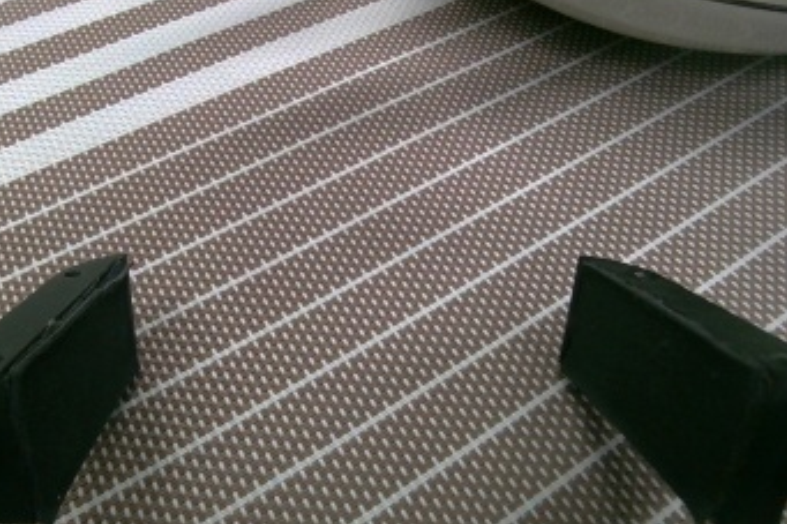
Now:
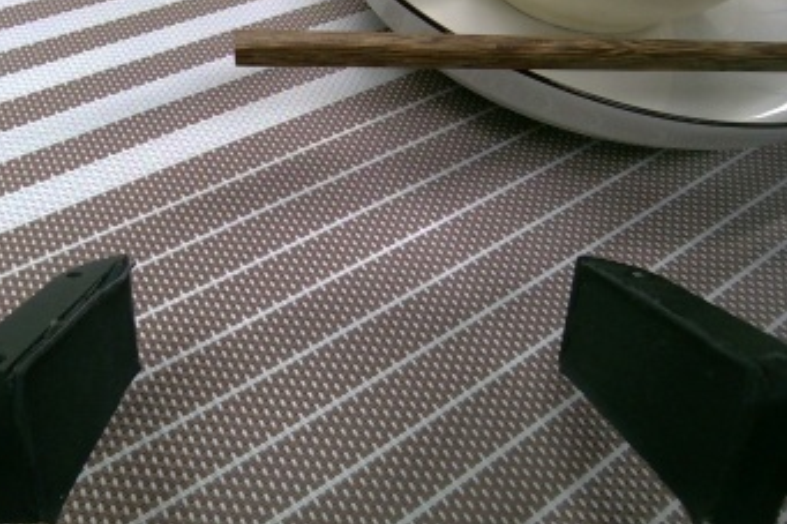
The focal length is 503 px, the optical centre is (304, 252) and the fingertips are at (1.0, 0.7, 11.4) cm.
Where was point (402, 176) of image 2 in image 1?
[455, 102]
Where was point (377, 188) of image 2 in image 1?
[428, 115]
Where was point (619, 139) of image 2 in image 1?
[709, 45]
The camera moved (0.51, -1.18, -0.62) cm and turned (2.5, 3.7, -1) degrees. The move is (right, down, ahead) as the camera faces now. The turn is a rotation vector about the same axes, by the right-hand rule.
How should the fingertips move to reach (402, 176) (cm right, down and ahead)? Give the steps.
In image 1: (455, 102)
Lens distortion: small
With the camera's turn undone = (455, 102) rotated by (-2.5, -3.7, 1) degrees = (421, 130)
Disparity in y = 130 − 176 = -46 px
Pixels from centre = 130 − 252 = -122 px
Depth = (focal length × move down − pixels from centre × move ahead) / disparity = (503 × (-1.18) − (-122) × (-0.62)) / (-46) = (-593.54 − 75.64) / (-46) = -669.18 / (-46) = 14.5 cm
Right of the camera = (x − centre x) × depth / focal length = (402 − 304) × 14.5 / 503 = 2.8 cm
Down from the camera = (y − centre y) × depth / focal length = (176 − 252) × 14.5 / 503 = -2.2 cm
Offset = (right, down, depth) − fingertips = (2.8, -2.2, 14.5) − (1.0, 0.7, 11.4) = (1.8, -2.9, 3.1) cm
Is that point where the fingertips would close? no
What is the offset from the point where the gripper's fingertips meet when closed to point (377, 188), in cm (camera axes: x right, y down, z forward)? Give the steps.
In image 1: (428, 115)
Lens distortion: small
With the camera's turn undone = (428, 115) rotated by (-2.5, -3.7, 1) degrees = (395, 142)
Disparity in y = 142 − 188 = -46 px
Pixels from centre = 142 − 252 = -110 px
Depth = (focal length × move down − pixels from centre × move ahead) / disparity = (503 × (-1.18) − (-110) × (-0.62)) / (-46) = (-593.54 − 68.2) / (-46) = -661.74 / (-46) = 14.4 cm
Right of the camera = (x − centre x) × depth / focal length = (377 − 304) × 14.4 / 503 = 2.1 cm
Down from the camera = (y − centre y) × depth / focal length = (188 − 252) × 14.4 / 503 = -1.8 cm
Offset = (right, down, depth) − fingertips = (2.1, -1.8, 14.4) − (1.0, 0.7, 11.4) = (1.1, -2.5, 3.0) cm
Is that point where the fingertips would close? no
